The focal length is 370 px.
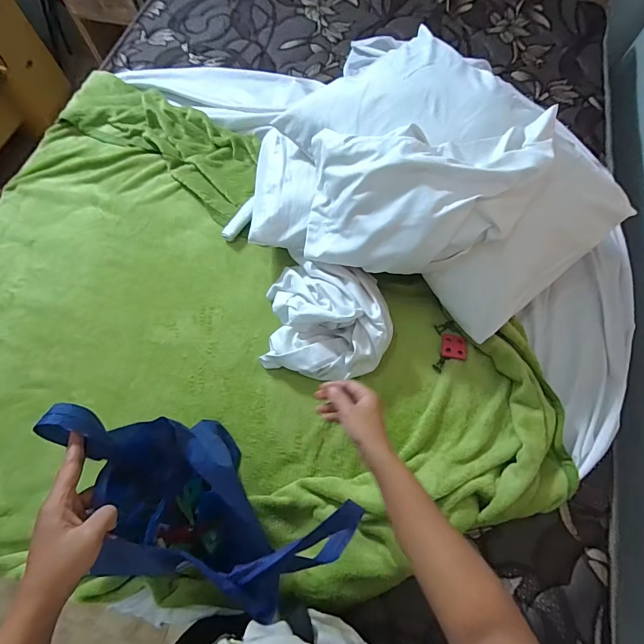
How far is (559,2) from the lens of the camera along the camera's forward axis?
135.7cm

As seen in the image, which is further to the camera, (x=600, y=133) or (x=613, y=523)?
(x=600, y=133)

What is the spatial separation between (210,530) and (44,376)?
0.526 m

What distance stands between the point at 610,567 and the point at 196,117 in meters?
1.403

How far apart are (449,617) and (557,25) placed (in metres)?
1.776

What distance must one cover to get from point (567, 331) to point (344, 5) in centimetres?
138.2

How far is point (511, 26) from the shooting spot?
129.8cm

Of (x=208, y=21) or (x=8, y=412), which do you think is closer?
(x=8, y=412)

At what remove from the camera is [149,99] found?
1.105 metres

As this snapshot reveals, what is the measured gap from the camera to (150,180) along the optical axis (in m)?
1.025

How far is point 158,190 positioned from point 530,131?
89.2 centimetres

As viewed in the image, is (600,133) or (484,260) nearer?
(484,260)

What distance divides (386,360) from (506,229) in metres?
0.343

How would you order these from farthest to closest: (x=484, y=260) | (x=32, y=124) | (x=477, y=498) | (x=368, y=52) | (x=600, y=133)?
(x=32, y=124) > (x=368, y=52) > (x=600, y=133) > (x=484, y=260) > (x=477, y=498)

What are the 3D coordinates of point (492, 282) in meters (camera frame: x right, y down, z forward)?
(0.332, -0.078, 0.724)

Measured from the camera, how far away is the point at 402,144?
0.653 metres

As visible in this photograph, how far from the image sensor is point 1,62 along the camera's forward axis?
160.5 cm

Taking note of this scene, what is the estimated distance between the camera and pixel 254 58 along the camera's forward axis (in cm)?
127.0

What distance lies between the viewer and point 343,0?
138.6 centimetres

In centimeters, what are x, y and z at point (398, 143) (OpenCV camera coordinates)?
(13.6, -31.6, 65.8)

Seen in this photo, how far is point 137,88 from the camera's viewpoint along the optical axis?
3.849 feet

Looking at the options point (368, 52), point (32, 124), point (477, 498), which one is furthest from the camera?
point (32, 124)

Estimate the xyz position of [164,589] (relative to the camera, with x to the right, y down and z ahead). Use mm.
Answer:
(-272, 462, 642)
